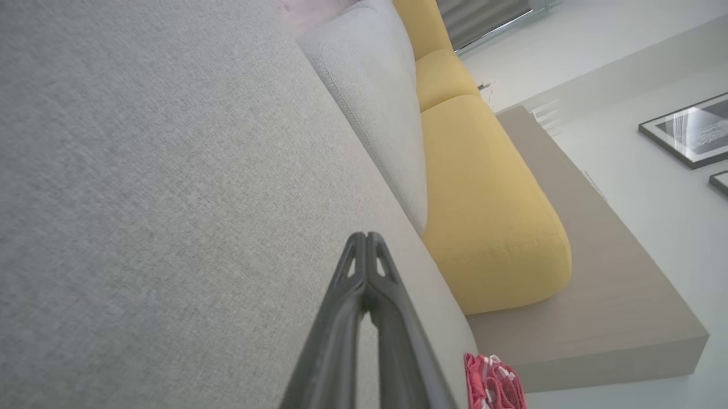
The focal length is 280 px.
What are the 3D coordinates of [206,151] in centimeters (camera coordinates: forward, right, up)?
(17.3, -9.8, 4.1)

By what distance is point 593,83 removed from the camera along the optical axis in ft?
5.310

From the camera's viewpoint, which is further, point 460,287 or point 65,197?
point 460,287

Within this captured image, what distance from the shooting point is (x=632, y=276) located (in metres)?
0.775

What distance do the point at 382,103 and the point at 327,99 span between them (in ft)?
1.081

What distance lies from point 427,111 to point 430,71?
2.363ft

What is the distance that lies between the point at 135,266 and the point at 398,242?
0.319m

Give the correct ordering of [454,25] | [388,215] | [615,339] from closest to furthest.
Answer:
[388,215] → [615,339] → [454,25]

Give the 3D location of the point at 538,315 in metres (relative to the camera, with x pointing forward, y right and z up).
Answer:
(0.832, 0.532, -0.302)

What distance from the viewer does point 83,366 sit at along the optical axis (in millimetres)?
101

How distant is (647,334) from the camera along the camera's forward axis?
66.3 centimetres

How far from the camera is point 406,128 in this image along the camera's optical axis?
32.26 inches

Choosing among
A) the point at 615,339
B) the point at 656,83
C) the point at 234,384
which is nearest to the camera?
the point at 234,384

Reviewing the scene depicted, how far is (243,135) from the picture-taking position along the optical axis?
0.203 meters

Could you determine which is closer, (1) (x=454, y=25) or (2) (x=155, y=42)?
(2) (x=155, y=42)

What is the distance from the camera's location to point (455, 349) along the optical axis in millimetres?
483

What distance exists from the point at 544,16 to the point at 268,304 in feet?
12.079

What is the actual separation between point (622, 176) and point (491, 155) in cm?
86.2

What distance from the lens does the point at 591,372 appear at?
74.2 cm

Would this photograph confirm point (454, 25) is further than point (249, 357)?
Yes

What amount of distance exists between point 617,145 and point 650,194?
41.4 centimetres

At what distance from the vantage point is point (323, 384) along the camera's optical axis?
0.175ft

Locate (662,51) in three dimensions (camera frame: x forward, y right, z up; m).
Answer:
(1.465, 1.702, 0.942)
